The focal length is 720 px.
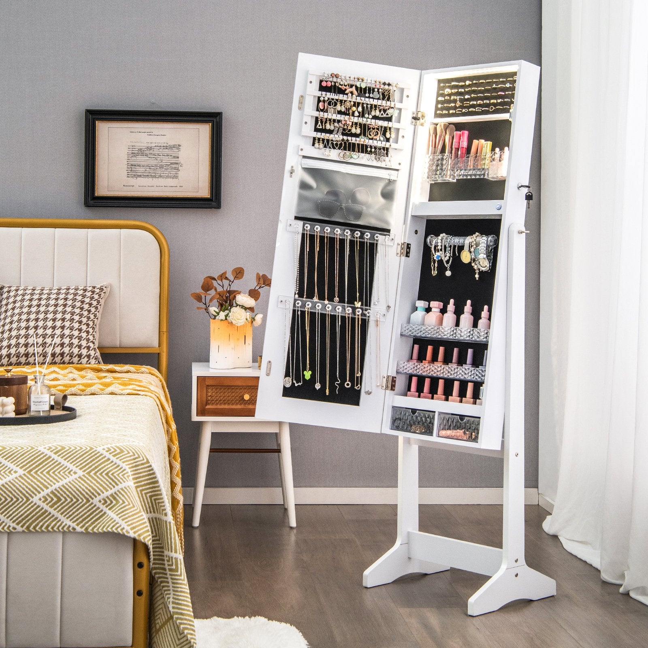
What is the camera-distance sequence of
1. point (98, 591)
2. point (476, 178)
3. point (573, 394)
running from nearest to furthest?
point (98, 591)
point (476, 178)
point (573, 394)

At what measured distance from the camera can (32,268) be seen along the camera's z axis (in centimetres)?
338

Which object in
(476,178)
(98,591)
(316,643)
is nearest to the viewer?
(98,591)

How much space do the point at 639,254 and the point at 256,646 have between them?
72.8 inches

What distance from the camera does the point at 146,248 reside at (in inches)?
135

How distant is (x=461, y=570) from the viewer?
8.96 feet

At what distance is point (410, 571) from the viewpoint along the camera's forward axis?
265 centimetres

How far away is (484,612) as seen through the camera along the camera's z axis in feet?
7.65

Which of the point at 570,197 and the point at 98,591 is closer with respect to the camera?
the point at 98,591

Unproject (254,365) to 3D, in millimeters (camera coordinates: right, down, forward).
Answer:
(-338, 201, 3475)

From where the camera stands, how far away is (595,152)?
3033mm

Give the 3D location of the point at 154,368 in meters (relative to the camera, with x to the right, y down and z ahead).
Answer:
(-0.84, 0.22, 3.56)

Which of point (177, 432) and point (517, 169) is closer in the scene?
point (517, 169)

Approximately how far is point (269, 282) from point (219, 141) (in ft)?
2.58

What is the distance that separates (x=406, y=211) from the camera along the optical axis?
2.55 m

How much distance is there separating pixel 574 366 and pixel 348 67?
164cm

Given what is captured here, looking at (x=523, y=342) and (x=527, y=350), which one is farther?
(x=527, y=350)

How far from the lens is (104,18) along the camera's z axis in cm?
352

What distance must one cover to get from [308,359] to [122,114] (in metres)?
1.76

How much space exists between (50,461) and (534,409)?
105 inches

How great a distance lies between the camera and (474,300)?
8.37 feet

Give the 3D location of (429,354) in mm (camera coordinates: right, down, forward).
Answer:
(377, 109, 2564)

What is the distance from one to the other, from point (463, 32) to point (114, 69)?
5.76 ft
